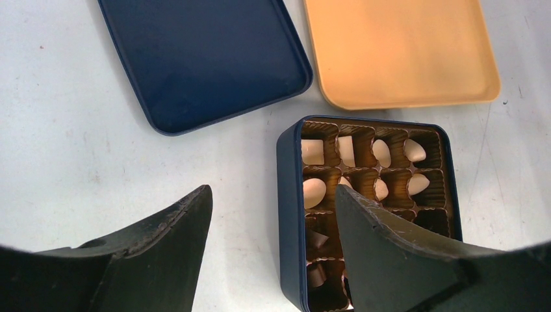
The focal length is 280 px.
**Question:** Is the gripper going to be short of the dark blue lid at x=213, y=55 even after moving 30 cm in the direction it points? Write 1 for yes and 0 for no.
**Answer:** 0

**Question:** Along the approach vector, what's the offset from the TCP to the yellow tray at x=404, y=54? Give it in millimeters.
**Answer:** approx. 271 mm

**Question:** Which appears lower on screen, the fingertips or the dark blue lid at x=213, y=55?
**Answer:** the fingertips

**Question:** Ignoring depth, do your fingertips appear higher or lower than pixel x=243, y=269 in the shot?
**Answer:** higher

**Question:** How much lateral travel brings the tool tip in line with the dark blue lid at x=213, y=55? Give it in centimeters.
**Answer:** left: 6.6 cm

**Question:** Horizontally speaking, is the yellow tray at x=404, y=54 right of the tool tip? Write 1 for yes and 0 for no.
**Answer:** 1

